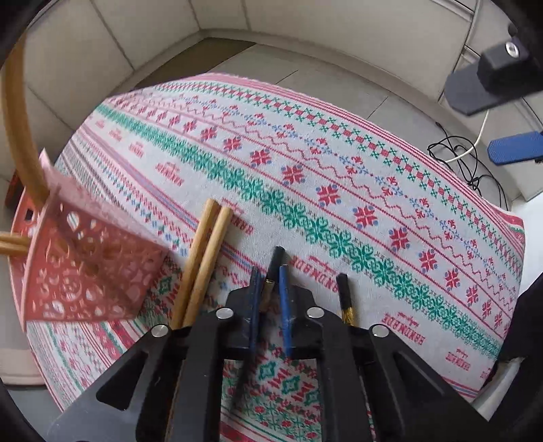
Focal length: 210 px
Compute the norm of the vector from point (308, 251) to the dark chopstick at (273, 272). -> ~2.5 cm.
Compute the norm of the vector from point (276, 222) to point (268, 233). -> ~0.9 cm.
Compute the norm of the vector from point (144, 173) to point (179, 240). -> ~8.3 cm.
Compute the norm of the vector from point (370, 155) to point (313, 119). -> ~5.6 cm.
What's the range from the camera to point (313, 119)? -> ~15.7 cm.
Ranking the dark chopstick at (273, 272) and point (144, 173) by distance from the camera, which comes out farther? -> Point (144, 173).
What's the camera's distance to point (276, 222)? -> ~13.5 cm.
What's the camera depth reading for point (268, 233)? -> ~13.3 cm.
